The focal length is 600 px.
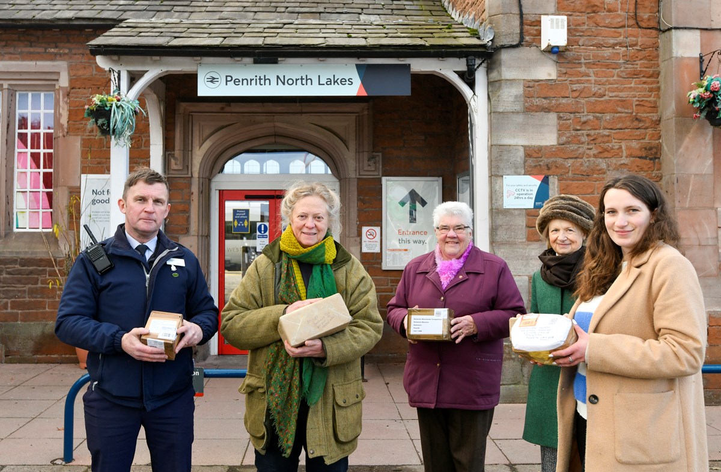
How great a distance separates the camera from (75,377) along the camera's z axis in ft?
22.4

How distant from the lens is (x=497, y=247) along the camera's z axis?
5961 mm

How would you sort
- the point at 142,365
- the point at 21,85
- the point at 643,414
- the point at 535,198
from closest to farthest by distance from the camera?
the point at 643,414 < the point at 142,365 < the point at 535,198 < the point at 21,85

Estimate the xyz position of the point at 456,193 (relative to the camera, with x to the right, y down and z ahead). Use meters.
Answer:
(1.24, -0.54, 7.65)

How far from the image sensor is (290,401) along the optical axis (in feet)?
8.79

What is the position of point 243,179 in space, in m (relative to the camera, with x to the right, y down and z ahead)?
(-1.57, -0.75, 7.96)

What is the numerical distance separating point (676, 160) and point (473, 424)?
4278 millimetres

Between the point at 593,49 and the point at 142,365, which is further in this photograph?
the point at 593,49

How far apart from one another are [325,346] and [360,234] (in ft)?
17.1

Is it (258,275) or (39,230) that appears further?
(39,230)

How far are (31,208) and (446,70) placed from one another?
18.4 feet

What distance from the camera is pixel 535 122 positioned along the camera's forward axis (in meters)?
6.06

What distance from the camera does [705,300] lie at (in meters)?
6.13

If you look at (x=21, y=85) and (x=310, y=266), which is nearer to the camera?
(x=310, y=266)

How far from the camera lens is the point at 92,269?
271cm

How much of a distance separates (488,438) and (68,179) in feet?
19.6

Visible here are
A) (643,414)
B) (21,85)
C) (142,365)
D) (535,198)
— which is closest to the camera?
(643,414)

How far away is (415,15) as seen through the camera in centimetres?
738

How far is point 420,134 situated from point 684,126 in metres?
3.06

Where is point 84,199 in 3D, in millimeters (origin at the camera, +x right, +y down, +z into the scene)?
(-3480, -454, 7527)

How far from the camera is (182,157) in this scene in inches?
301

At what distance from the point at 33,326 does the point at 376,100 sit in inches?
205

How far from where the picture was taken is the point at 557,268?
3.17m
